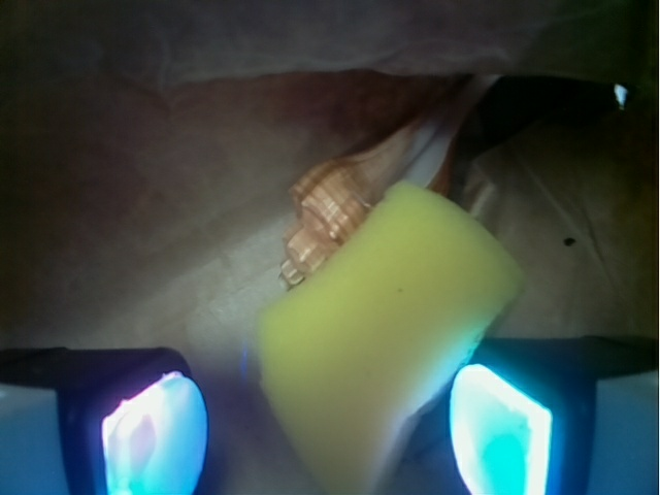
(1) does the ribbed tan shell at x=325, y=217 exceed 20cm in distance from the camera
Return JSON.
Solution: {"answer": false}
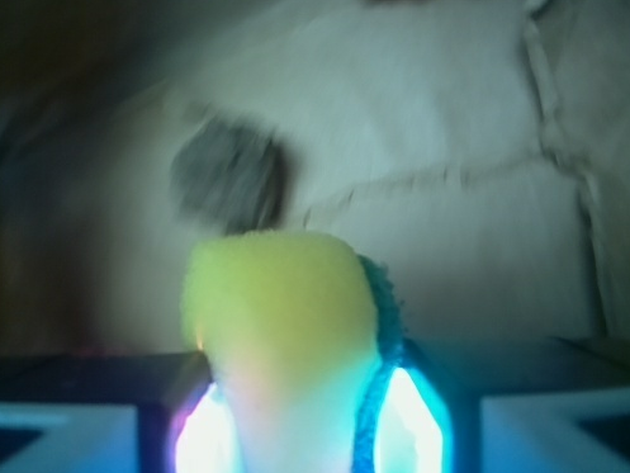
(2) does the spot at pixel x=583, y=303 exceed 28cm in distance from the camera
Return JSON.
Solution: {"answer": false}
